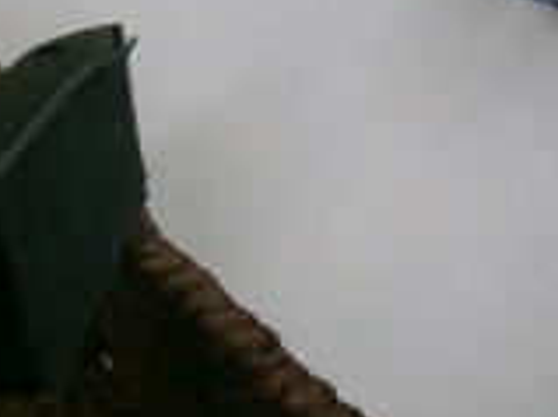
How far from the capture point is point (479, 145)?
268mm

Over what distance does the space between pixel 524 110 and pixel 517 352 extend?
94mm

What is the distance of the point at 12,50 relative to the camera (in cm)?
25.7

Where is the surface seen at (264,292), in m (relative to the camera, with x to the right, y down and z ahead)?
(-0.003, 0.025, 0.233)

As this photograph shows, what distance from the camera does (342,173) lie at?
255 millimetres

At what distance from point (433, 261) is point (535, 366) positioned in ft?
0.148

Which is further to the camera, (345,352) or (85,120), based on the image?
(345,352)

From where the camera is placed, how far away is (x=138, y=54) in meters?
0.264

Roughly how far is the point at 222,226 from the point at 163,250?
134 millimetres

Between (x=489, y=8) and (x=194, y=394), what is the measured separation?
22.2 centimetres

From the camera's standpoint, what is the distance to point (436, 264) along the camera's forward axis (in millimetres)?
245

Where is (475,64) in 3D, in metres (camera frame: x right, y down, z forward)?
(0.076, -0.055, 0.284)

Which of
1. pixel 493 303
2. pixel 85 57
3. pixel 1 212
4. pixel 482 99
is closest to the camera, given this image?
pixel 1 212

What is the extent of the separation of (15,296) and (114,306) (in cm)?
6.1

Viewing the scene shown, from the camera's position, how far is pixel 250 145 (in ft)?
0.835

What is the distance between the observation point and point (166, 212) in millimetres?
240

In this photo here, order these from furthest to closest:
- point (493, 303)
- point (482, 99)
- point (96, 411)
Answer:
point (482, 99) > point (493, 303) > point (96, 411)

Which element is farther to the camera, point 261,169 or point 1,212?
point 261,169

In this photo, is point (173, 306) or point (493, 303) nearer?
point (173, 306)

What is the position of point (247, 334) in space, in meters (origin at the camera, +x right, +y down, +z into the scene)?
(-0.004, 0.017, 0.104)

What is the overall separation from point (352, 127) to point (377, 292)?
0.060m

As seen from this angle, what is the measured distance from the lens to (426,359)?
0.757 ft

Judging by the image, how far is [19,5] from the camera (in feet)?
0.871
